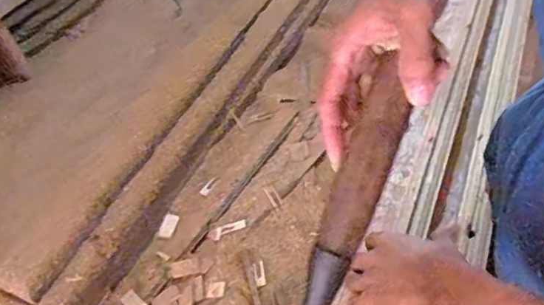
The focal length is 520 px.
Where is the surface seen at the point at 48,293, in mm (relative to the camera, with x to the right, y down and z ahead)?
(-519, 328, 1219)

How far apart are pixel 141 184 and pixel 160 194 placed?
2.50 inches

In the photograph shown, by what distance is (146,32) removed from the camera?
150.5 cm

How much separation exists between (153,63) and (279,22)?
530 millimetres

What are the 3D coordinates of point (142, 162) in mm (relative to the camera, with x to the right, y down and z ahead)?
(-362, 29, 1464)

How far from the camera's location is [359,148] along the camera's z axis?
13.40 inches

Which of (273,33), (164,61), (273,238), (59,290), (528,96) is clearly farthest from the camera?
(273,33)

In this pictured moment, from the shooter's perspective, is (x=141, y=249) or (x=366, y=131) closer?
(x=366, y=131)

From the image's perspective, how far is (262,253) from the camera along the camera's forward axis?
1.343m

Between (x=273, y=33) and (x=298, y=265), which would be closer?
(x=298, y=265)

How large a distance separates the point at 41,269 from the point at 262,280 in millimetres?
517

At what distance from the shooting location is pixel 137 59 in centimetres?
152.7

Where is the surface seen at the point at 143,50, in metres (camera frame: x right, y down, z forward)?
(-0.380, -0.303, 1.566)

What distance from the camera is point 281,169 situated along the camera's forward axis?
1.556 m

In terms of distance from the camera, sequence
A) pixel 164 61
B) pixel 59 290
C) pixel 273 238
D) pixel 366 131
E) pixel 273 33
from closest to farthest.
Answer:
pixel 366 131, pixel 59 290, pixel 273 238, pixel 164 61, pixel 273 33

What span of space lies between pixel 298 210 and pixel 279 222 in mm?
67

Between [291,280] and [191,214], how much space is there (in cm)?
35.5

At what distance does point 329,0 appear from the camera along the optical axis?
86.09 inches

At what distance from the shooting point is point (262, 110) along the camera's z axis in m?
1.760

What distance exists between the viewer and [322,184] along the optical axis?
1.517m

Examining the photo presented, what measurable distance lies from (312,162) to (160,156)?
44.3 centimetres

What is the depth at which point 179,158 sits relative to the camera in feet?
4.982

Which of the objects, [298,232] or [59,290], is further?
[298,232]
